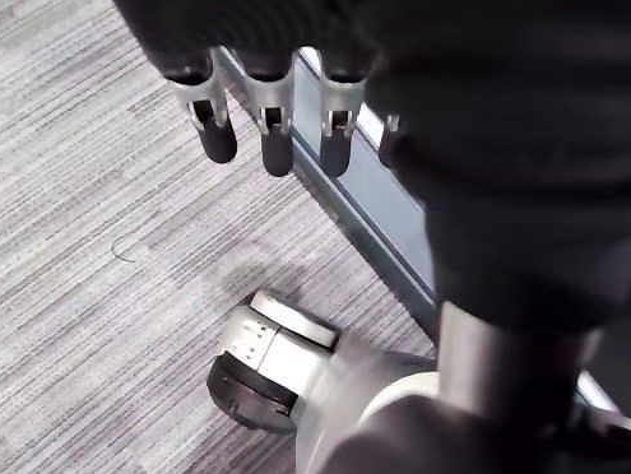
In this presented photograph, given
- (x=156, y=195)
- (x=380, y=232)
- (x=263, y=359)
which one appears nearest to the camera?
(x=263, y=359)

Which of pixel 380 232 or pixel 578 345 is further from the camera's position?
pixel 380 232

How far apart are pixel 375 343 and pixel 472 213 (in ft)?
1.758

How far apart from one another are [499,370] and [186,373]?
1.753ft

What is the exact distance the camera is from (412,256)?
0.480 m

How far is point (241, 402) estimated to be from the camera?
31.3 cm

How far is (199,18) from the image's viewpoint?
76mm

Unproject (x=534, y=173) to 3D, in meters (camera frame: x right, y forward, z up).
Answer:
(0.038, 0.068, 0.011)

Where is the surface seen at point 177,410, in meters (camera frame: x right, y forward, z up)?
(-0.194, 0.530, -0.245)

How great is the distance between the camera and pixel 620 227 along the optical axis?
0.235 ft

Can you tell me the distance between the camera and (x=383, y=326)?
1.916 feet

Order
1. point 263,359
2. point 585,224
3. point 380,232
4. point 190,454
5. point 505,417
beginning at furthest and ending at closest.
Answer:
point 190,454 > point 380,232 > point 263,359 > point 505,417 > point 585,224

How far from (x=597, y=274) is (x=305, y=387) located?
0.265 m

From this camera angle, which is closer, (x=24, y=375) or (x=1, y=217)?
(x=24, y=375)

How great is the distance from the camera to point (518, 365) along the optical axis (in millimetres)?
85

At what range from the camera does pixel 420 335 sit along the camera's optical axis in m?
0.587

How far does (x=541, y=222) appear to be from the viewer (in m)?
0.074

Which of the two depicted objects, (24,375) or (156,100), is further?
(156,100)

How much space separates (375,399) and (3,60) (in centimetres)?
73.7

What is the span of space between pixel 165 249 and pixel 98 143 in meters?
0.188

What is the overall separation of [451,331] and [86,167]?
0.630 m

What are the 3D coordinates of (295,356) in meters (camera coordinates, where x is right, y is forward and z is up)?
(-0.017, 0.315, -0.099)

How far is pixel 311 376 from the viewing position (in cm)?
30.9
